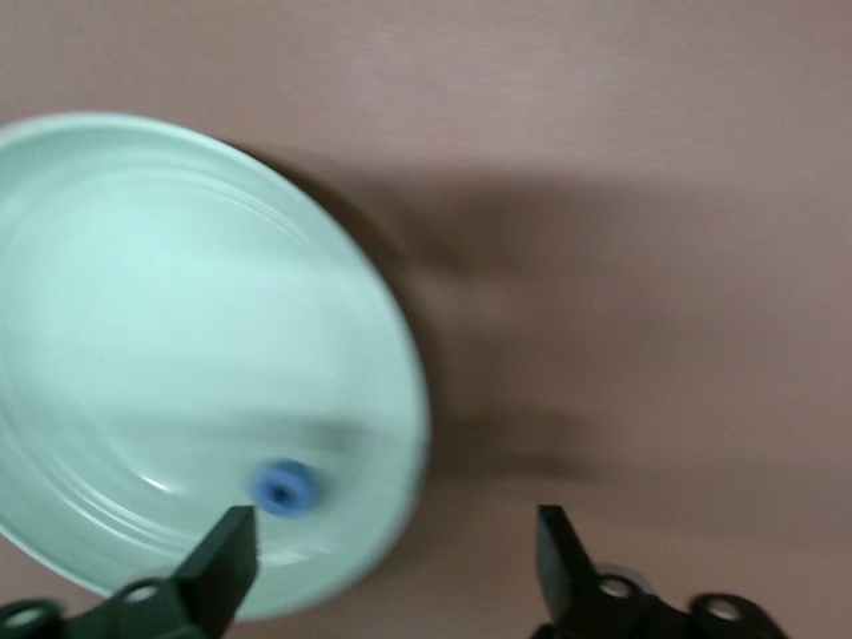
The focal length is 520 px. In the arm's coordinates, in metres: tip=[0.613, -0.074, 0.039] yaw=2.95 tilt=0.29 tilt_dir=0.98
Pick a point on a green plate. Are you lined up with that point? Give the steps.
Green plate: pixel (160, 305)
Where the gripper would land: (409, 470)
Gap right in the picture: about -0.098 m
Gap up in the picture: about 0.055 m
Picture right, in the arm's axes = (cos(yaw), sin(yaw)) = (cos(2.95), sin(2.95)) = (-0.982, 0.190)
Picture up, in the arm's axes = (-sin(yaw), cos(yaw)) = (-0.190, -0.982)
Move = gap right * picture right + gap up * picture up = -0.098 * (-0.982, 0.190) + 0.055 * (-0.190, -0.982) = (0.086, -0.073) m
Goal = tip + move = (0.613, -0.074) + (0.086, -0.073) = (0.699, -0.147) m
Distance to move = sqrt(0.086^2 + (-0.073)^2) = 0.113 m
Lined up (within 0.02 m)? 0.113 >= 0.02, so no
